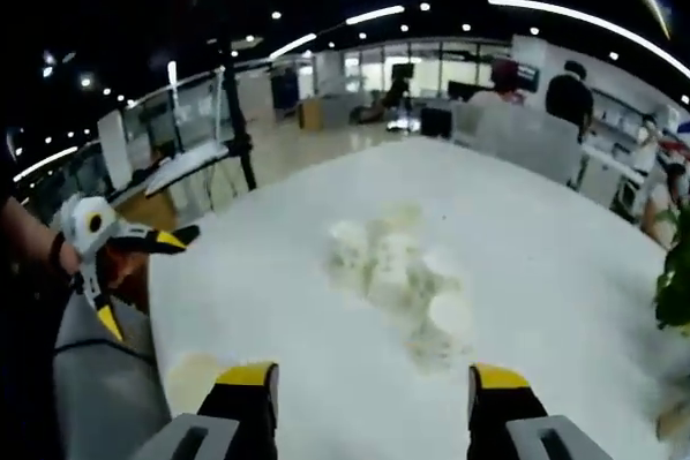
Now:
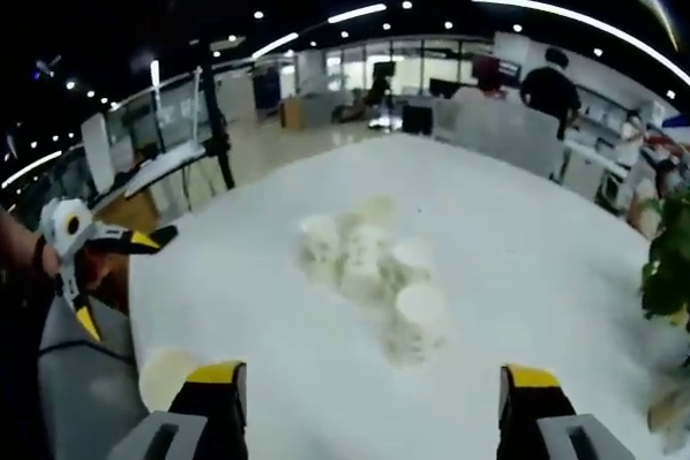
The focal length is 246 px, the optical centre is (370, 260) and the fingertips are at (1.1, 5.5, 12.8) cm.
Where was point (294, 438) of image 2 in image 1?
[318, 442]
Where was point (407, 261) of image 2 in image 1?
[437, 269]
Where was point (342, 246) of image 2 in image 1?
[370, 252]
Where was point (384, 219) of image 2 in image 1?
[412, 226]
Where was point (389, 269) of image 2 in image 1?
[419, 277]
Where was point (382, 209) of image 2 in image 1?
[411, 216]
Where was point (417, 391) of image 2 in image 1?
[441, 396]
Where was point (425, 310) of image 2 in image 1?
[455, 318]
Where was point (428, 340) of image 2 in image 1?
[456, 348]
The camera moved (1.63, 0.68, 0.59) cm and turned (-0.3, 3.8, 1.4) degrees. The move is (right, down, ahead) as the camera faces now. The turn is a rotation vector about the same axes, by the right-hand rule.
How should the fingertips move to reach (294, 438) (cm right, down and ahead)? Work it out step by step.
Same point in image 1: (318, 442)
Lens distortion: too large to triangulate
Depth: about 18.9 cm
Right of the camera: about -7.5 cm
Down from the camera: about 17.9 cm
Offset = (right, down, depth) - fingertips = (-7.5, 17.9, 18.9) - (1.1, 5.5, 12.8) = (-8.6, 12.4, 6.1) cm
If I closed now, would that point be between the fingertips? no
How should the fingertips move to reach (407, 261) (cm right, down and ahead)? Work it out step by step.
Same point in image 1: (437, 269)
Lens distortion: too large to triangulate
Depth: about 26.2 cm
Right of the camera: about 4.1 cm
Down from the camera: about 0.1 cm
Offset = (right, down, depth) - fingertips = (4.1, 0.1, 26.2) - (1.1, 5.5, 12.8) = (3.0, -5.4, 13.4) cm
If I closed now, would that point be between the fingertips? no
